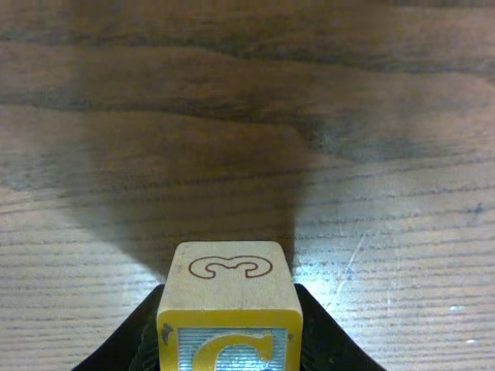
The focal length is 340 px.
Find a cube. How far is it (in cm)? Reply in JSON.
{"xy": [229, 309], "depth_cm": 7.0}
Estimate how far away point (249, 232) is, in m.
0.094
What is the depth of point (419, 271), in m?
0.100
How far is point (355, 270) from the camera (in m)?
0.100
